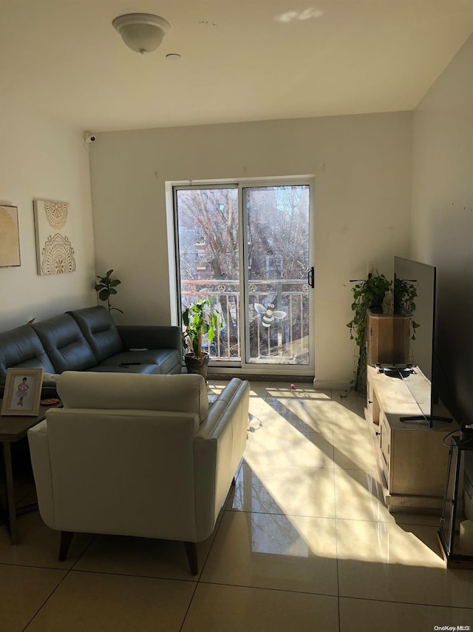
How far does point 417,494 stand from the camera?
9.10 ft

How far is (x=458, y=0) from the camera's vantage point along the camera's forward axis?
98.3 inches

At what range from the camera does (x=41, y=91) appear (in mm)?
3848

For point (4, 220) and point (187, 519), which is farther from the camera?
point (4, 220)

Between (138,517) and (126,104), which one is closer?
(138,517)

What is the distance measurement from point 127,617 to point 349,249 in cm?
378

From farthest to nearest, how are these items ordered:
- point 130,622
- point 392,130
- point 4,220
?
point 392,130
point 4,220
point 130,622

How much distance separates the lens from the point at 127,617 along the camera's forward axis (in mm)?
2037

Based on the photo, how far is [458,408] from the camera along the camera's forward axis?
308cm

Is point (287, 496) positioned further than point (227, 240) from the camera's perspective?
No

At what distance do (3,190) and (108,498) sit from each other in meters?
2.74

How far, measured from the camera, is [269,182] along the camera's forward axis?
521 cm

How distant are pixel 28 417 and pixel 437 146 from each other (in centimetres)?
327

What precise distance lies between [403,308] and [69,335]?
103 inches

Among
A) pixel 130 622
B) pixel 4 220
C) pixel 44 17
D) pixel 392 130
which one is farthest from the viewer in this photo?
pixel 392 130

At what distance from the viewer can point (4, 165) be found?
13.0 ft

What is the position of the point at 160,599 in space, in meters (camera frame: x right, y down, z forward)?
(-0.32, 1.19, 2.14)

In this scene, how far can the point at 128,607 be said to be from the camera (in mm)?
2092

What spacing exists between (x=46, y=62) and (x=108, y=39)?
611mm

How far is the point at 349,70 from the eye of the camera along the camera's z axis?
139 inches

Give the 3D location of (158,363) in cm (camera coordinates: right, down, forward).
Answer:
(-67, 41, 438)

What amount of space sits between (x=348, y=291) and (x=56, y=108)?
3116 mm

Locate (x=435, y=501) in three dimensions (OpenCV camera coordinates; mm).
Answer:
(1074, 999, 2748)
